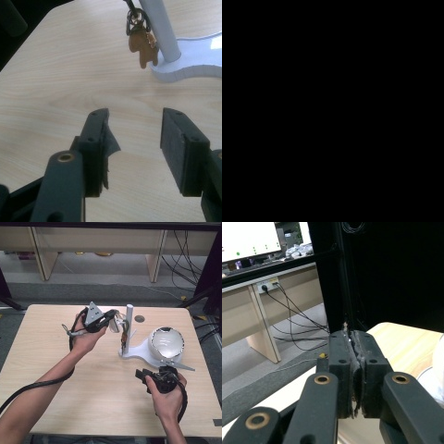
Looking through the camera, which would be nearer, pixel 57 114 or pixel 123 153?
pixel 123 153

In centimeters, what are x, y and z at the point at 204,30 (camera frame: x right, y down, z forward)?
(11.8, -10.1, 24.9)

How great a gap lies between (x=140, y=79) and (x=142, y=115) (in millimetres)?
58

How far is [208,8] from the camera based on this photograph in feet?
0.883

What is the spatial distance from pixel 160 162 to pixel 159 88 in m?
0.090

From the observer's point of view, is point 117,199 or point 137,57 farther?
point 137,57

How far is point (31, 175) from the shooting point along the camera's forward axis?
0.259 meters

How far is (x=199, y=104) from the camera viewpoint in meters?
0.196

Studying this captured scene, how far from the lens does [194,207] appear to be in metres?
0.150

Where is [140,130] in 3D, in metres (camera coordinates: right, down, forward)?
(0.032, 0.021, 0.214)

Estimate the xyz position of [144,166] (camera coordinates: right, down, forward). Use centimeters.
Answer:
(3.2, 5.3, 18.9)

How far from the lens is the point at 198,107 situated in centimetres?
19.4

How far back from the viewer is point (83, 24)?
0.445 meters

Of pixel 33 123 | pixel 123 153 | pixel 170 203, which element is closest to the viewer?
pixel 170 203

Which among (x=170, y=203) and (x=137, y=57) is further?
(x=137, y=57)

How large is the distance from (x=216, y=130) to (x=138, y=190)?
87 millimetres

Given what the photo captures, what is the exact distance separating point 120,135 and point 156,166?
2.24 inches

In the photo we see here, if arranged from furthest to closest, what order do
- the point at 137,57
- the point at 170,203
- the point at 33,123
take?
the point at 33,123 > the point at 137,57 > the point at 170,203

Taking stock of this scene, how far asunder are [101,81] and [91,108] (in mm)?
47

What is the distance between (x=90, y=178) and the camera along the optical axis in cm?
7.6

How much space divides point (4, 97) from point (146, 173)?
1.233ft

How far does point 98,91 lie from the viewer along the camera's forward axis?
0.286m

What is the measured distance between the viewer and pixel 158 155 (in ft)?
0.619
